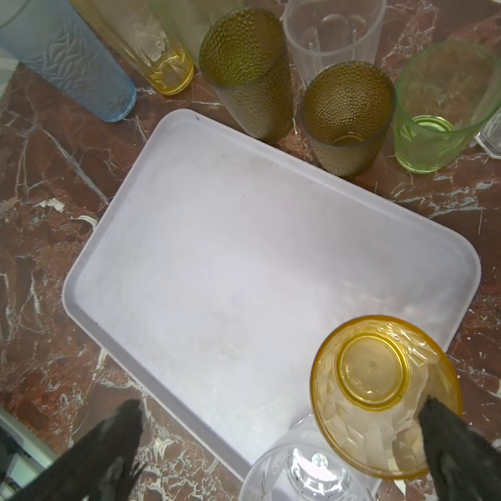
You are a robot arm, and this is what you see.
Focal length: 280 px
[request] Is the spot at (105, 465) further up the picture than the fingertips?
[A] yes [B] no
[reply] B
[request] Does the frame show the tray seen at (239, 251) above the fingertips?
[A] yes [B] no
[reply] A
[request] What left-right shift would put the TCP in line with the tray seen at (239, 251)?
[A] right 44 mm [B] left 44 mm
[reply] B
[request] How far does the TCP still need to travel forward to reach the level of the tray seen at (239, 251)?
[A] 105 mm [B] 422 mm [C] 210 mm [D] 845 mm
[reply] C
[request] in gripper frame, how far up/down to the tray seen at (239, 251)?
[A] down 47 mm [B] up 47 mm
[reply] A
